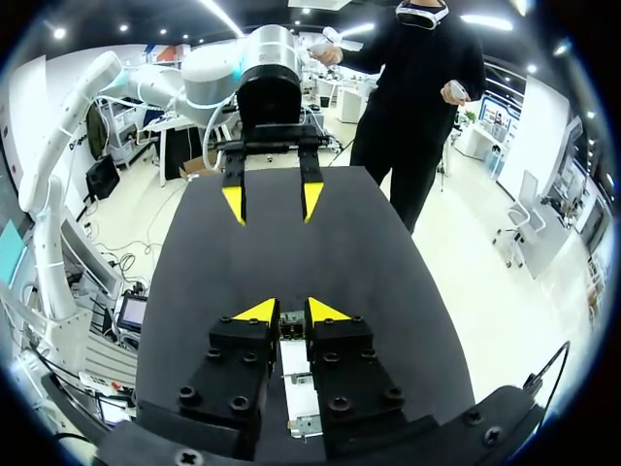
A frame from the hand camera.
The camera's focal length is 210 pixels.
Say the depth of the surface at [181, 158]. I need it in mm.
2016 mm
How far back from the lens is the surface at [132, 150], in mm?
2525 mm
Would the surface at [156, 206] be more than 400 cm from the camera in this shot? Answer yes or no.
no
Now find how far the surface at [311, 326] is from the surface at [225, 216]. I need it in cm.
51.6 cm
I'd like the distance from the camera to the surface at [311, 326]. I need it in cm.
8.6 cm
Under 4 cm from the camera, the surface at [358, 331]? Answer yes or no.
no
